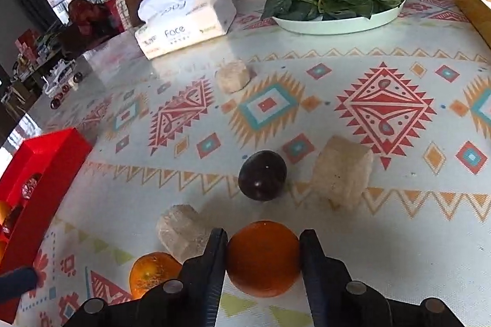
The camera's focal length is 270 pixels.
How wide is the dark fruit at (263, 173) where the fingers would close on it?
A. 1.0in
B. 0.5in
A
Estimate the camera's range to the beige chunk at (343, 165).
A. 6.9in
B. 10.6in
C. 4.5in
C
Need depth of the white tissue box from the camera.
A. 12.7in
B. 6.3in
C. 8.9in
D. 4.4in
A
